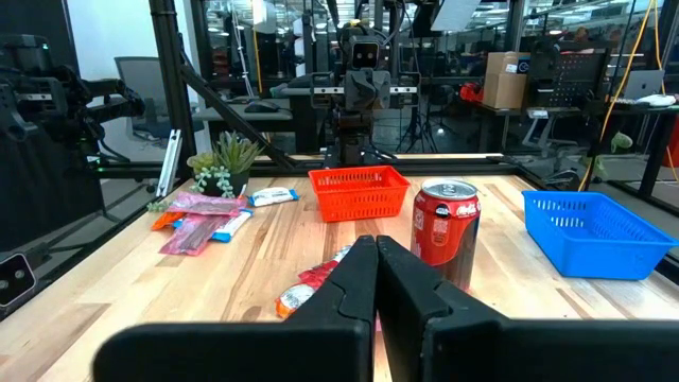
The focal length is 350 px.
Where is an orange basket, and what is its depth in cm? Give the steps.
Location: (359, 192)
Opposite edges: (318, 196), (407, 189)
Apparent size = sqrt((407 - 318)^2 + (196 - 189)^2) = 89 px
Actual size ≈ 14.2 cm
Distance from the camera = focal length * actual size / apparent size = 350 * 14.2 / 89 = 55.8 cm
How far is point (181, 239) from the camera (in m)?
0.49
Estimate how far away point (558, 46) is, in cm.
213.0
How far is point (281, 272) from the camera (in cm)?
42.1
